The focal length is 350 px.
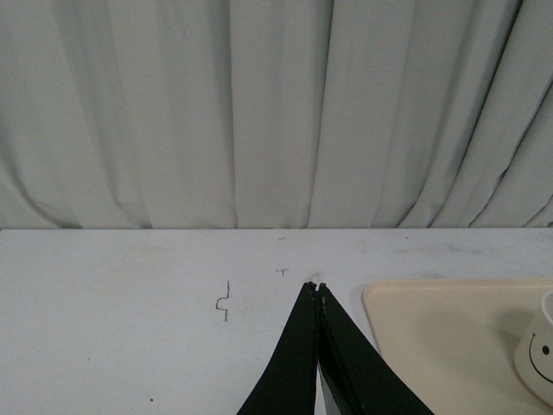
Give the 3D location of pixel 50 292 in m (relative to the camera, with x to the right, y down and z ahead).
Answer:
(-0.303, 0.107, 0.459)

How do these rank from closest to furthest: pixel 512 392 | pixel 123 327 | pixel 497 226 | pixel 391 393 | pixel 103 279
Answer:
pixel 391 393 < pixel 512 392 < pixel 123 327 < pixel 103 279 < pixel 497 226

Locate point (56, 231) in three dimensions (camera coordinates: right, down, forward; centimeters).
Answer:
(-37.1, 3.1, 57.8)

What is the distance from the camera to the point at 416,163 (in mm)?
523

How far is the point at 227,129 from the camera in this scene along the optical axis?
46.6 cm

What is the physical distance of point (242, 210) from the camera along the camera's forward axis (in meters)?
0.550

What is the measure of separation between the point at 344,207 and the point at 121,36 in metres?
0.384

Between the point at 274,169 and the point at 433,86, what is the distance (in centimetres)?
24.1

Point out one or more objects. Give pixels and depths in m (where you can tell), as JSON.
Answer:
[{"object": "mug", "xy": [540, 358]}, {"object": "plate", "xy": [432, 338], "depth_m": 0.404}]

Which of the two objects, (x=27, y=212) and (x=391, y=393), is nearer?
(x=391, y=393)

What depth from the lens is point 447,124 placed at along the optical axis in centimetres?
47.7

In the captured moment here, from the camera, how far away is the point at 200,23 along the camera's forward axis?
1.280 ft

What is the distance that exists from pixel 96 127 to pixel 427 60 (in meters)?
0.438

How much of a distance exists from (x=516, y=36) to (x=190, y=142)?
1.405 ft

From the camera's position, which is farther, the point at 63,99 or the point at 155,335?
the point at 63,99

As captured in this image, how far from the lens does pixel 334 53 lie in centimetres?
40.7

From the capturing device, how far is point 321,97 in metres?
0.445

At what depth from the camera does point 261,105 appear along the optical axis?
0.440m
